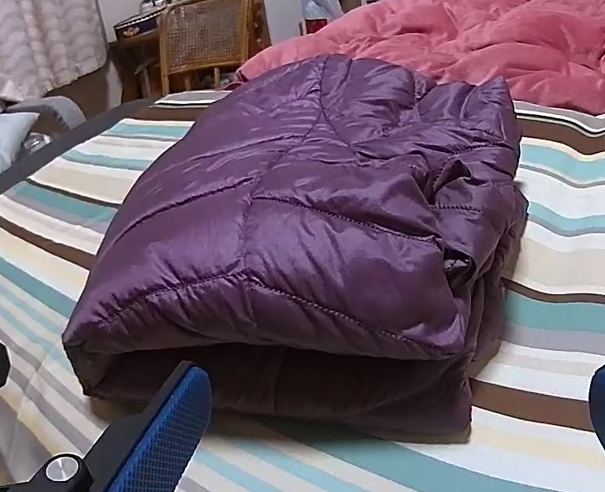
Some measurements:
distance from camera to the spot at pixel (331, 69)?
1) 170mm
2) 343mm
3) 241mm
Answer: 2
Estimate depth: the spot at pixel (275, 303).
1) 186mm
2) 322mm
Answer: 1
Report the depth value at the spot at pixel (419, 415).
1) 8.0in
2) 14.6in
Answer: 1
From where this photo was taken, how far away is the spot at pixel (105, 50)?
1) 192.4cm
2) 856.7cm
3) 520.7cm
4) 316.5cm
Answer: 1
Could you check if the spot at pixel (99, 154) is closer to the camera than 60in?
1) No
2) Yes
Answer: 2
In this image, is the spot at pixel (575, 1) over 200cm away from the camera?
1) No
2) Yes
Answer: 1
